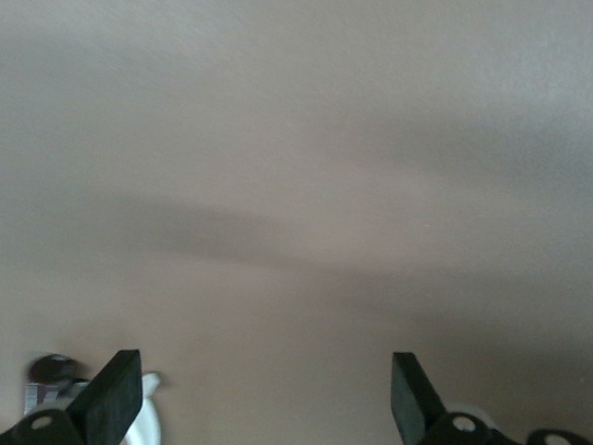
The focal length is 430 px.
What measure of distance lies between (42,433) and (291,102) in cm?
18.9

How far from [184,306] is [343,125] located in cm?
15.8

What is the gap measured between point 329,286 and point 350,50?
0.141 meters

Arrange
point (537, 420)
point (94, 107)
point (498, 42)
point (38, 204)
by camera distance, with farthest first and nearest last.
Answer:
point (537, 420) > point (38, 204) > point (94, 107) > point (498, 42)

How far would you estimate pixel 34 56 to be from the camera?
0.241 m

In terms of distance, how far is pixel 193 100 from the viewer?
242mm

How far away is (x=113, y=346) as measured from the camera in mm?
303

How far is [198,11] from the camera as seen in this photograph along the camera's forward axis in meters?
0.226

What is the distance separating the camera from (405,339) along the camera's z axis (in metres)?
0.281

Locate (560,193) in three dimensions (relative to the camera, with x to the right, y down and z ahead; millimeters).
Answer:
(151, -17, 241)

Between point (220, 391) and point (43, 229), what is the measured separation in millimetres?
166

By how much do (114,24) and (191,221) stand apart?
120 mm

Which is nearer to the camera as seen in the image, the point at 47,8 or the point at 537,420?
the point at 47,8

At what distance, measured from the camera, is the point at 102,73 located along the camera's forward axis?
0.241 m

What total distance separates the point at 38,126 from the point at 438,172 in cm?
24.1

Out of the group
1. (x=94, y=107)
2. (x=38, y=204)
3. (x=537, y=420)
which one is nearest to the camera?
(x=94, y=107)

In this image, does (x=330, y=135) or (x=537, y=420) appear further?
(x=537, y=420)

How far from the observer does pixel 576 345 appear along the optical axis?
272 mm

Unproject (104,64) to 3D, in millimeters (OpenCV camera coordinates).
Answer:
(-110, -91, 239)

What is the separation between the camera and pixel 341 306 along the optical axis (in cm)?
27.7

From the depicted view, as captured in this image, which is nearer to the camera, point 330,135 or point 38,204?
point 330,135

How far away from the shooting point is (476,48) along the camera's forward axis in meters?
0.221

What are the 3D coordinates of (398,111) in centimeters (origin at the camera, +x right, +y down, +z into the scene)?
(5.6, -6.2, 23.4)
